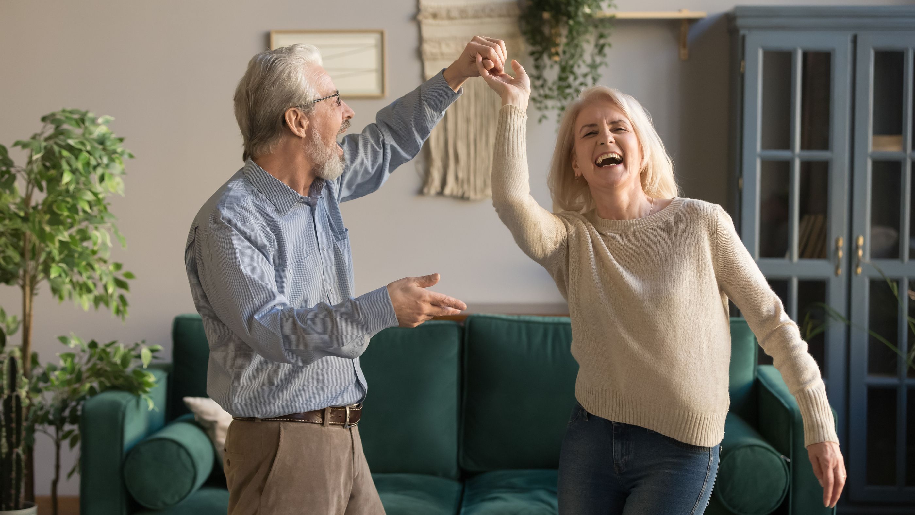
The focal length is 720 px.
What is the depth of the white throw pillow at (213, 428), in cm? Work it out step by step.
Opposite edges: (183, 397), (223, 461)
Actual size ≈ 25.3 cm
Size in pixels = √((223 − 183)² + (461 − 397)²) = 75 px
Distance = focal length × actual size / size in pixels = 720 × 25.3 / 75 = 242.9 cm
